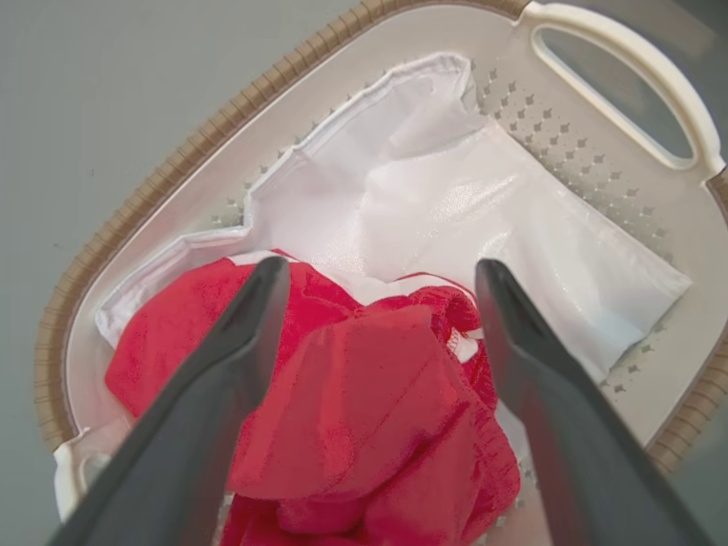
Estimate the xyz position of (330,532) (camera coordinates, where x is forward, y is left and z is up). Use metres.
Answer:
(0.178, 0.012, -0.097)

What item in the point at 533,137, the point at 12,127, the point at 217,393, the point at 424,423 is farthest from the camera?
the point at 12,127

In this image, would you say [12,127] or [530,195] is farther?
[12,127]

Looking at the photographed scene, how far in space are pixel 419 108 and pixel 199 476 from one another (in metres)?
0.25

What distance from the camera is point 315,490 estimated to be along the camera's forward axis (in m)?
0.16

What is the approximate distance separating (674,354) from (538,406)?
0.18 m

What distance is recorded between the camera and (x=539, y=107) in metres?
0.26

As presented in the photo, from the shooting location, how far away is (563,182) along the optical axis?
0.933 feet

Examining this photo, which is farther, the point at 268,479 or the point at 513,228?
the point at 513,228

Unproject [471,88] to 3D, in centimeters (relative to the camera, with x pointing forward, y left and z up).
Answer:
(26.4, -6.3, 10.8)

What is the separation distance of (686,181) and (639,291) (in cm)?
6.4

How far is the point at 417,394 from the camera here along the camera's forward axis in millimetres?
167

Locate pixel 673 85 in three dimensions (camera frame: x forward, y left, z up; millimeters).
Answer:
(185, -129, 78)

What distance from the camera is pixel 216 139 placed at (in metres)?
0.21

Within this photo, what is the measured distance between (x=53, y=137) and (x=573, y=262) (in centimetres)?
40.2

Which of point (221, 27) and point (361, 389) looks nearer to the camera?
point (361, 389)

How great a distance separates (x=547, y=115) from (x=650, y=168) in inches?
2.48

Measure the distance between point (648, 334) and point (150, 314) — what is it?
9.85 inches

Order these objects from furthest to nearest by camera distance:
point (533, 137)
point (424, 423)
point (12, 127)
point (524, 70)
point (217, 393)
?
point (12, 127)
point (533, 137)
point (524, 70)
point (424, 423)
point (217, 393)

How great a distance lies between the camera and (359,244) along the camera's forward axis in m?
0.31

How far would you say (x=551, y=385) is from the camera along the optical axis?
7.4 cm

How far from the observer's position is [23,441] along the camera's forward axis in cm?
34.1

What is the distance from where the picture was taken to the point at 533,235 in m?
0.28
